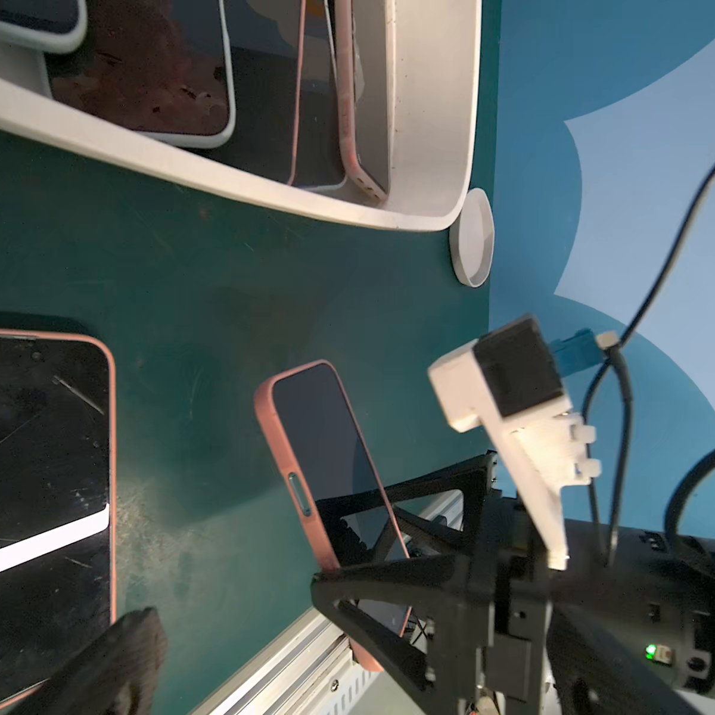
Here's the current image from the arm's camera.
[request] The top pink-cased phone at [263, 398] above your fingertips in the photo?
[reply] Yes
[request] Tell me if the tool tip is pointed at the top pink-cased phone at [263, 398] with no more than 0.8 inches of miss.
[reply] No
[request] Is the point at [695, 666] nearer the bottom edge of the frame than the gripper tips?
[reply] Yes
